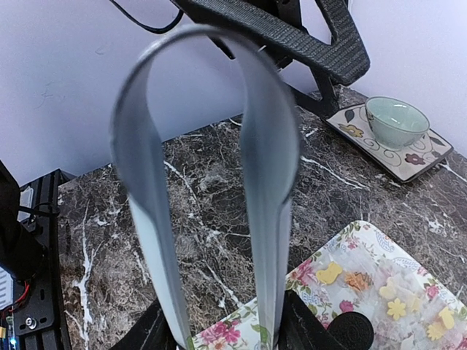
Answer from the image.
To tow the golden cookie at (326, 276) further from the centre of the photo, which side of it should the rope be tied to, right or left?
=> Right.
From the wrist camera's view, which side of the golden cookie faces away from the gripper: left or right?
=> Right.
